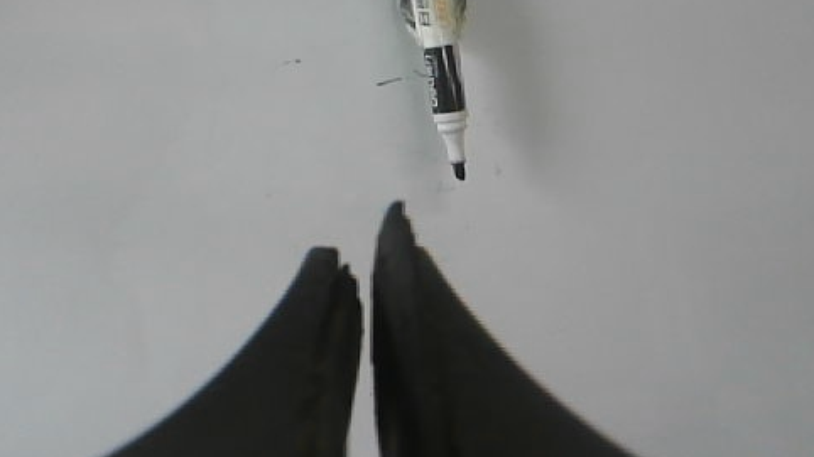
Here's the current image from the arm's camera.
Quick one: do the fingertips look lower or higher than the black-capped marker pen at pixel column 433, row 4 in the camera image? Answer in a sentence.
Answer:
In the camera image, the fingertips appear lower than the black-capped marker pen at pixel column 433, row 4.
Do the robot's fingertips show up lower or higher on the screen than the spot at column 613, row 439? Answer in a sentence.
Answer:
The robot's fingertips are higher in the photo.
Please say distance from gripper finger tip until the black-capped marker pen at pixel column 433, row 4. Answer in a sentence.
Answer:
Measured at the fingertips, my distance to the black-capped marker pen at pixel column 433, row 4 is 24.1 centimeters.
